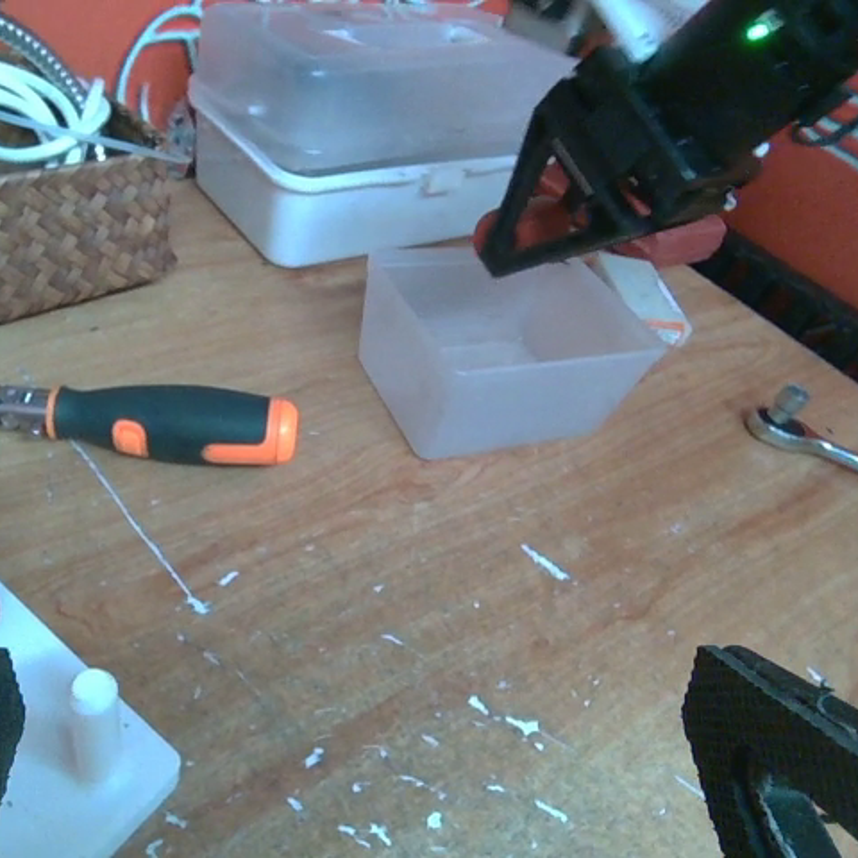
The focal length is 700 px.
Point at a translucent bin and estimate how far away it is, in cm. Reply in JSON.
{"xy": [512, 385], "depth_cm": 35.3}
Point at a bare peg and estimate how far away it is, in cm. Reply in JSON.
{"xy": [92, 715], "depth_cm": 18.9}
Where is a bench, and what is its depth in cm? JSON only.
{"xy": [354, 572], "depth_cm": 32.5}
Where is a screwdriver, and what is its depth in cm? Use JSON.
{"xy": [165, 424], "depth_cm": 32.7}
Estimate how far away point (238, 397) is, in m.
0.339
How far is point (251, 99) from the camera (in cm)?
44.5
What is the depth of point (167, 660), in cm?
27.7
